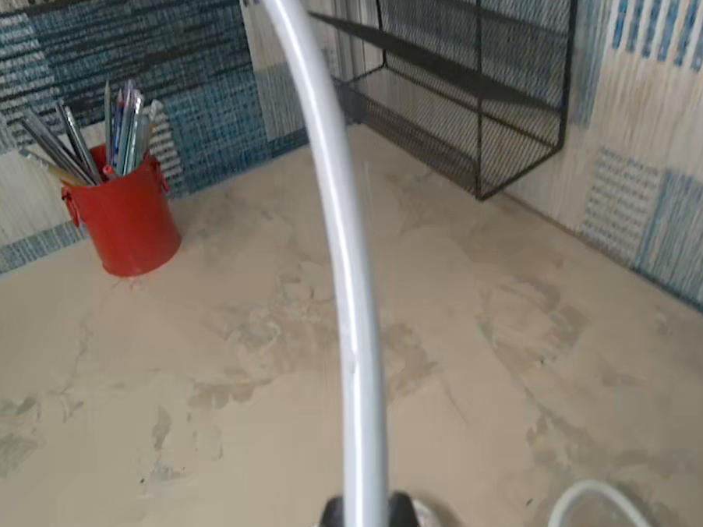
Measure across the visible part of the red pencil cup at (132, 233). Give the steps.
Actual size ≈ 11.0 cm
Opposite edges: (110, 180), (148, 271)
Size in pixels = √((148 - 110)² + (271 - 180)²) = 99 px
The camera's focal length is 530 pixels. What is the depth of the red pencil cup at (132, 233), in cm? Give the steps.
Distance = focal length · actual size / size in pixels = 530 · 11.0 / 99 = 58.9 cm
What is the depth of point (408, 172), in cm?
71.9
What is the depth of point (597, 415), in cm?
42.0
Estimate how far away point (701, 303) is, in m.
0.51
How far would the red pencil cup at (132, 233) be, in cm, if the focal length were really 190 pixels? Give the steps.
Distance = focal length · actual size / size in pixels = 190 · 11.0 / 99 = 21.1 cm
